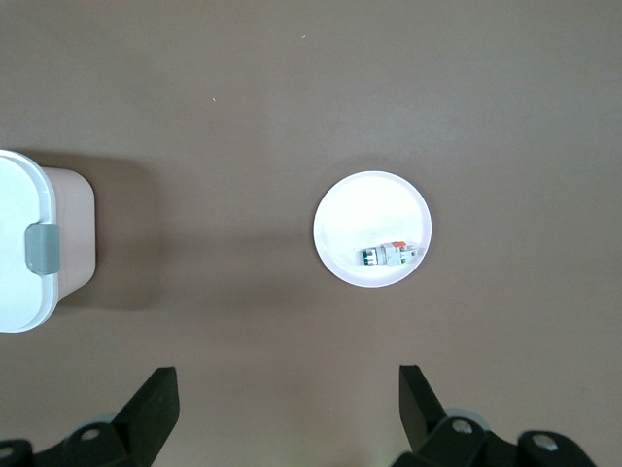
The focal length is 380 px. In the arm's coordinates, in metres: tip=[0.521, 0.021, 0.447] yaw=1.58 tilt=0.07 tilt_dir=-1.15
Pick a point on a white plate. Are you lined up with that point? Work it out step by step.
White plate: at (340, 219)
Going straight down, the gripper lands at: (321, 232)
Offset right in the image ≈ 0.030 m
Offset up in the image ≈ 0.021 m
Image right, in the arm's axes = (cos(yaw), sin(yaw)) = (cos(1.58), sin(1.58)) = (-0.009, 1.000)
Image up, in the arm's axes = (-sin(yaw), cos(yaw)) = (-1.000, -0.009)
Move = offset right × image right + offset up × image up = 0.030 × (-0.009, 1.000) + 0.021 × (-1.000, -0.009) = (-0.021, 0.030) m
Goal = tip + move = (0.521, 0.021) + (-0.021, 0.030) = (0.500, 0.051) m
Length of the move = √((-0.021)² + 0.030²) = 0.037 m
Lined up (within 0.02 m)? 0.037 ≥ 0.02, so no
